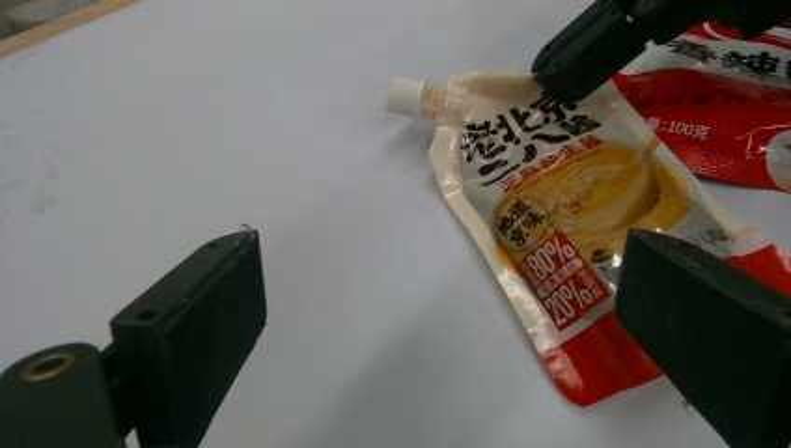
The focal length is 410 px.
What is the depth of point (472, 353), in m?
0.15
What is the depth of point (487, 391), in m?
0.14
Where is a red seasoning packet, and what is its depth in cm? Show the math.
Location: (558, 172)
Endpoints: (483, 254), (664, 146)
Size in pixels = √((664 − 483)² + (254 − 146)²) = 211 px
True size ≈ 8.9 cm
Distance = focal length × true size / size in pixels = 410 × 8.9 / 211 = 17.3 cm
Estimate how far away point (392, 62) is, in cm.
25.9
